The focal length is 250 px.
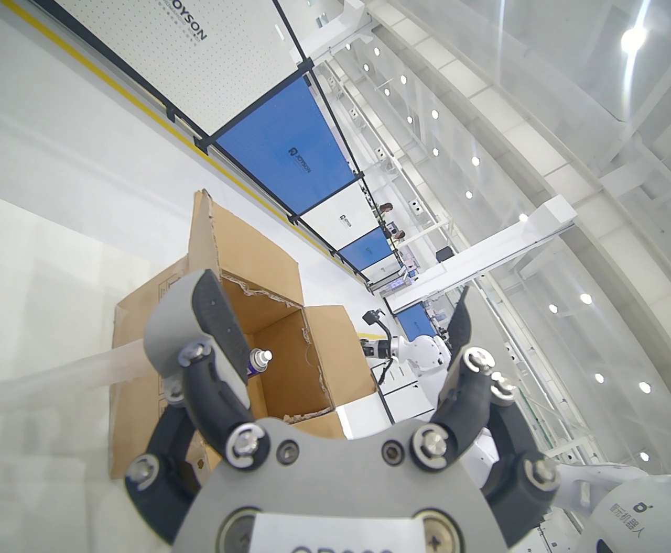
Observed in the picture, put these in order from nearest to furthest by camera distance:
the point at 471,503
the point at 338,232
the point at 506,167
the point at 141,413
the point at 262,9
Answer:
the point at 471,503, the point at 141,413, the point at 262,9, the point at 338,232, the point at 506,167

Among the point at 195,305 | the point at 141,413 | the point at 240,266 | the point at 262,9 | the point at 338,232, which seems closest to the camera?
the point at 195,305

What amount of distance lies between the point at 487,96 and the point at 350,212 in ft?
15.329

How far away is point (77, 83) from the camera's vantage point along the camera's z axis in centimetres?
119.1

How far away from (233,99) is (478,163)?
19.691 ft

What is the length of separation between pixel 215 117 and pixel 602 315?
7.156 meters

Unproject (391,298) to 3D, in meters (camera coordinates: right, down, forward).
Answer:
(1.277, 0.527, 6.075)

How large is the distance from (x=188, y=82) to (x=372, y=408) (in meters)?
3.311

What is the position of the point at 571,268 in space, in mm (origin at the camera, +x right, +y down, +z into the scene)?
(4836, -178, 4988)

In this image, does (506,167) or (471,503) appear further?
(506,167)

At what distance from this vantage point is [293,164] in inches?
101.50

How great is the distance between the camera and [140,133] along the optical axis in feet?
4.873

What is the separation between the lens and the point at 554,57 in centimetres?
383.0

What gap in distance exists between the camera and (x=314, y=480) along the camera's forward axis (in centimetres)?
5.5

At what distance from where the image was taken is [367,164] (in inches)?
284.91

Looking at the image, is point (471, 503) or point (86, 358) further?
point (86, 358)

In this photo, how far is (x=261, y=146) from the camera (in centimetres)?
228.8

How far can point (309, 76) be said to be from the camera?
194.7cm

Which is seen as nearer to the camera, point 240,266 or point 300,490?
point 300,490

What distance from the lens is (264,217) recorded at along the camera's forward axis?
260.3cm

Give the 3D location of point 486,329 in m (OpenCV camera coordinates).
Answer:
(0.057, 0.020, 0.095)

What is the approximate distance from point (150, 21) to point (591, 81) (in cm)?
584.8

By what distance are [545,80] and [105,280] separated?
6.734 meters
